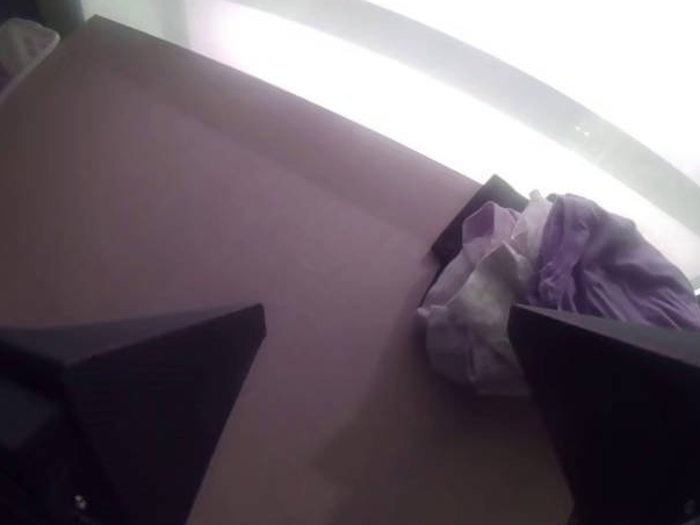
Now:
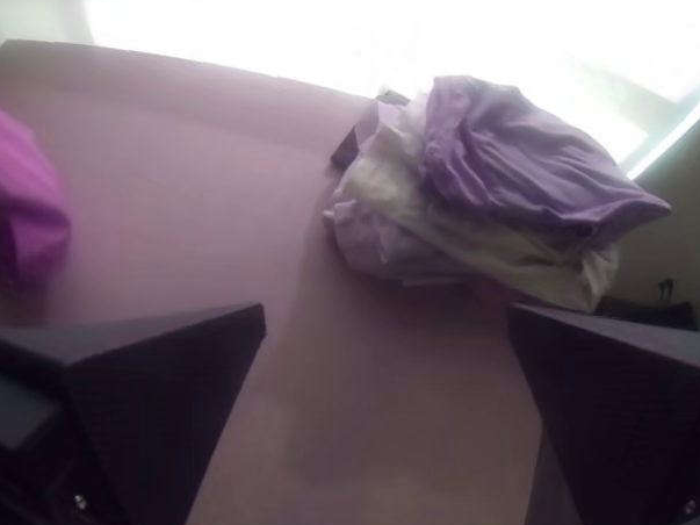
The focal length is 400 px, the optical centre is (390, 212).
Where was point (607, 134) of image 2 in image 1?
[688, 251]
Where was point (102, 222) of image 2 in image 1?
[177, 261]
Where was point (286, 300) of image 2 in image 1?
[361, 387]
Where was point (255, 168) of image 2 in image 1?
[352, 242]
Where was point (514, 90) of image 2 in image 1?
[630, 224]
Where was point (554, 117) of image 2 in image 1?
[657, 254]
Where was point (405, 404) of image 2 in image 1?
[451, 501]
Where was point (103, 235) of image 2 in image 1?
[177, 275]
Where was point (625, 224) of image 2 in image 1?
hidden
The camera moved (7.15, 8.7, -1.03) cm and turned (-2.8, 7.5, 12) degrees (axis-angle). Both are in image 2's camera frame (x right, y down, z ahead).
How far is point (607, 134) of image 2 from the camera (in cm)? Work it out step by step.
Same point in image 1: (688, 251)
Lens distortion: too large to triangulate
Estimated depth: about 71.5 cm
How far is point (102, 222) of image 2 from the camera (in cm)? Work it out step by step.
Same point in image 1: (177, 261)
Lens distortion: too large to triangulate
Estimated depth: about 42.7 cm
